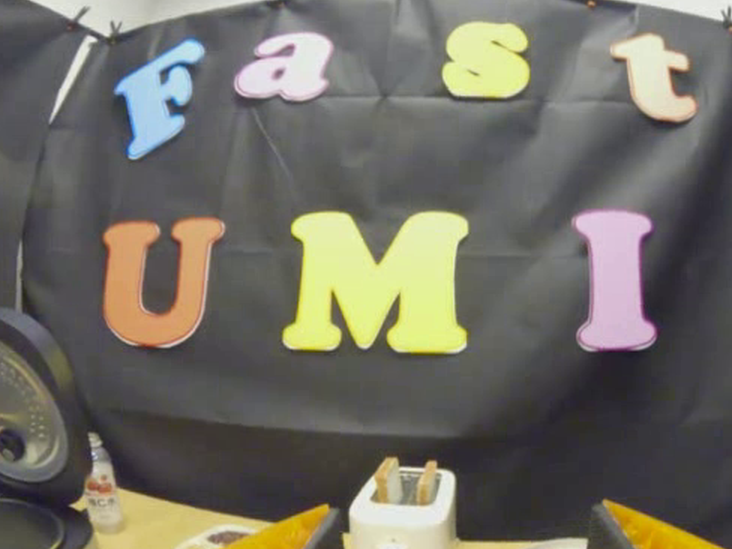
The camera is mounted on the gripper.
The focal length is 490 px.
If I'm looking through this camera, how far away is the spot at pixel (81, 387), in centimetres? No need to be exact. 97 cm.
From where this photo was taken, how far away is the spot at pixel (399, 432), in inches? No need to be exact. 34 in.
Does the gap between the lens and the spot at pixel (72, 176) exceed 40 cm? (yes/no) Yes.
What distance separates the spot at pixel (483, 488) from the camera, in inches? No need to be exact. 33 in.
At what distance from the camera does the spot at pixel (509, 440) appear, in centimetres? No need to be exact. 84 cm.
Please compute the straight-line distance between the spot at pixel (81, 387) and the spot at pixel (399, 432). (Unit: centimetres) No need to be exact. 76 cm.
